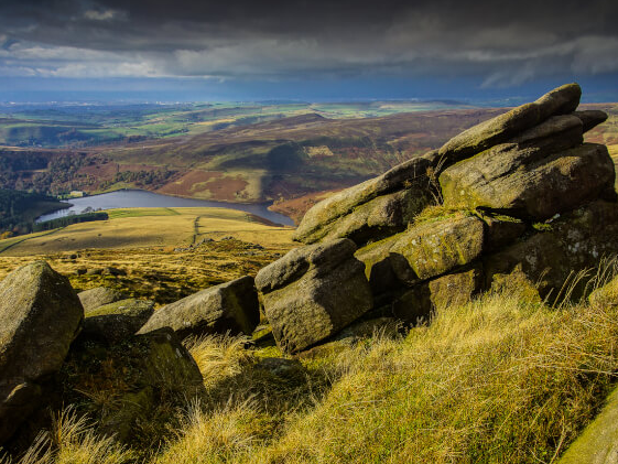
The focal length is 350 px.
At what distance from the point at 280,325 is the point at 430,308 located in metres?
5.75

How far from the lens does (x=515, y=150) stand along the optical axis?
612 inches

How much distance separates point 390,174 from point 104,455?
1563cm

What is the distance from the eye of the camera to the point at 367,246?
57.2 ft

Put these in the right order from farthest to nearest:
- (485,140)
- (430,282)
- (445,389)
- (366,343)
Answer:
1. (485,140)
2. (430,282)
3. (366,343)
4. (445,389)

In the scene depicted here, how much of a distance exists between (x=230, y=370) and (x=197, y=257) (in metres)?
73.7

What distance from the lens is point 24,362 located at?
6.91m

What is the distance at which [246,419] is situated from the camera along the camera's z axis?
6919 mm

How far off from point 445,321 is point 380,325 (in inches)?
117

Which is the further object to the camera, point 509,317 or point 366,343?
point 366,343

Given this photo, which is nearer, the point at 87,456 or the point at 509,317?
the point at 87,456

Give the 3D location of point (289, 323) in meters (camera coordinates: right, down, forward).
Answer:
(-0.72, 3.35, 13.02)

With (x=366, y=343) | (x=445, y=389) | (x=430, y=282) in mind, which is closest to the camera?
(x=445, y=389)

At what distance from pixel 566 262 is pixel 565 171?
3.91 m

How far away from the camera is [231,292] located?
1565cm

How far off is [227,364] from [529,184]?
44.3 feet

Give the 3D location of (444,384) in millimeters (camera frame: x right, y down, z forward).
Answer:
(2219, 2488, 5773)

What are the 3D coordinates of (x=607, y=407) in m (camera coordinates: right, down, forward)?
(4.09, 2.40, 4.80)

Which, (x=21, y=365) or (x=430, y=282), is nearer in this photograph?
(x=21, y=365)

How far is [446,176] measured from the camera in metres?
17.1

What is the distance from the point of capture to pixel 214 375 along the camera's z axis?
390 inches

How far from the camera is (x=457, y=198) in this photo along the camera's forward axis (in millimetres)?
16236

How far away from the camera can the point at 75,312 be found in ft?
26.7
